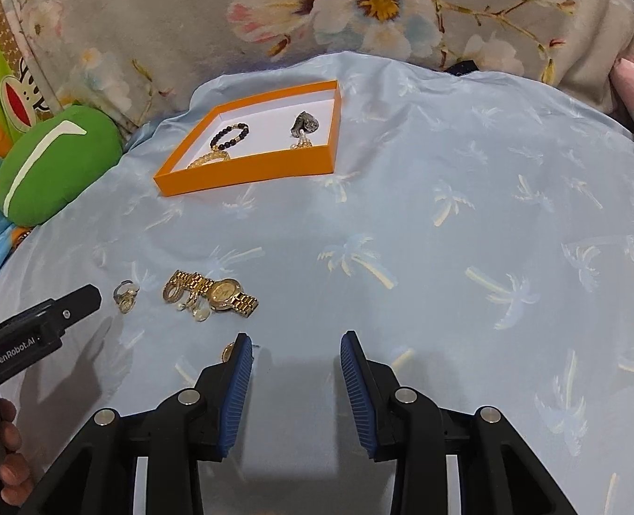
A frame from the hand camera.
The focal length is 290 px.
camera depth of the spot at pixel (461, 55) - 15 inches
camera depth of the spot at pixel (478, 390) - 4 inches
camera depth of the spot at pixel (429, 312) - 6 inches
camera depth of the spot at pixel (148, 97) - 19 inches
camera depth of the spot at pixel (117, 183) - 15 inches
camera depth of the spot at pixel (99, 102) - 18 inches
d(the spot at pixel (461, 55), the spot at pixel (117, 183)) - 26 inches
